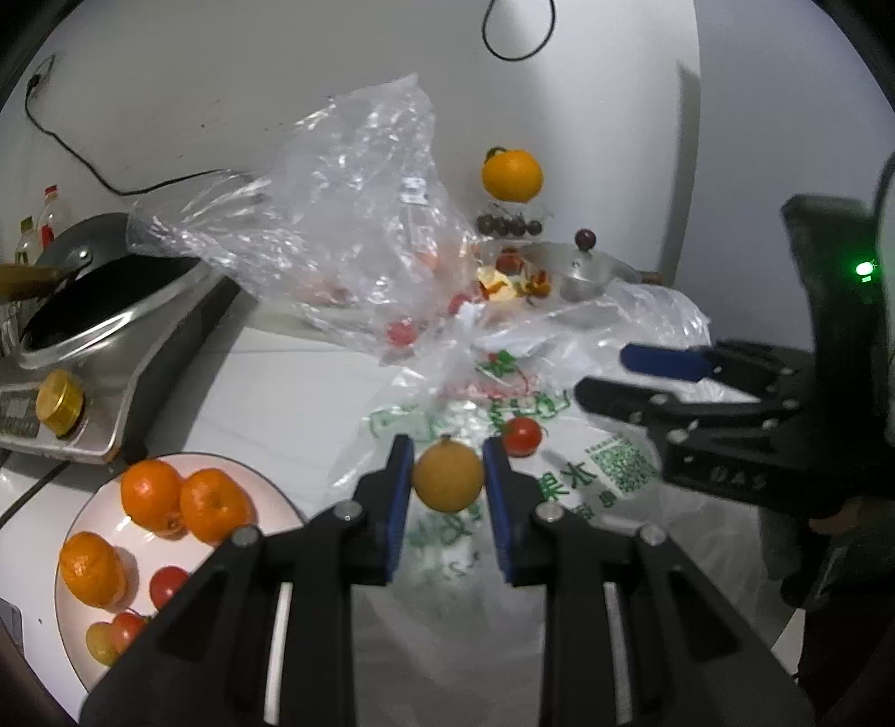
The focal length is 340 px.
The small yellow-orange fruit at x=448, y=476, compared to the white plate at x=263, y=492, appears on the right side in the image.
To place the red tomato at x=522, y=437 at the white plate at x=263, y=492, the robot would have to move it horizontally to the left in the image.
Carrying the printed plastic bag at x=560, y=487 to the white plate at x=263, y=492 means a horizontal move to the left in the frame.
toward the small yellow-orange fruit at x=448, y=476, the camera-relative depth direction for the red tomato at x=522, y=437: closer
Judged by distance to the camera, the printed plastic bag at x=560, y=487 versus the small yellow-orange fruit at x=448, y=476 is farther.
